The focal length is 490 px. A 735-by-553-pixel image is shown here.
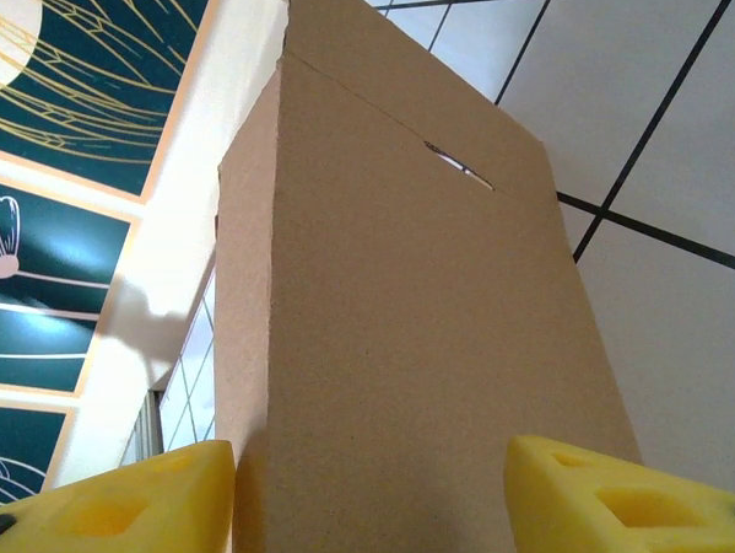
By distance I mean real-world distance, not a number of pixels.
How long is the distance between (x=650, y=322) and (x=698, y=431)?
0.041m

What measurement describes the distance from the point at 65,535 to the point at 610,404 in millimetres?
170

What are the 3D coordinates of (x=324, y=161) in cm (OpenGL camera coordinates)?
(-1.1, 3.0, -12.6)

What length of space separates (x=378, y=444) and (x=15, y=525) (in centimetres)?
5.9

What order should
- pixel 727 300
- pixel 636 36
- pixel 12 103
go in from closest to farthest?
pixel 727 300, pixel 636 36, pixel 12 103

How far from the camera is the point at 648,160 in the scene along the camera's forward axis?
0.198 metres

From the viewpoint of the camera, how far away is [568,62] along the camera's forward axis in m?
0.246

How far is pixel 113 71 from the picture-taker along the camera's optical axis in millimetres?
620

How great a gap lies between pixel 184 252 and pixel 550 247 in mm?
662

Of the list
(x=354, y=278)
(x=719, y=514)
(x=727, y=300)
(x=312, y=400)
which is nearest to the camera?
(x=719, y=514)

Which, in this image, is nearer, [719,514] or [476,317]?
[719,514]

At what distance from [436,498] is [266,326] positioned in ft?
0.164

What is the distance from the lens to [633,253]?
0.193 meters

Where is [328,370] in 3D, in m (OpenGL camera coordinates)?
(-0.008, -0.019, -0.097)

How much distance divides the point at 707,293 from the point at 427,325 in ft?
0.366

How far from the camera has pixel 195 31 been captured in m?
0.639

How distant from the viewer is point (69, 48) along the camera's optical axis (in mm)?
592

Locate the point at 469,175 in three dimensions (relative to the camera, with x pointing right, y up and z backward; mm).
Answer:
(37, 37, -177)

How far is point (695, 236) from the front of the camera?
176mm

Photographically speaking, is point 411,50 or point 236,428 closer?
point 236,428

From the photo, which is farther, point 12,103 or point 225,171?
point 12,103

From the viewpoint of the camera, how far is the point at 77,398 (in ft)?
2.558

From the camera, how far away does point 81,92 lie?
0.615m
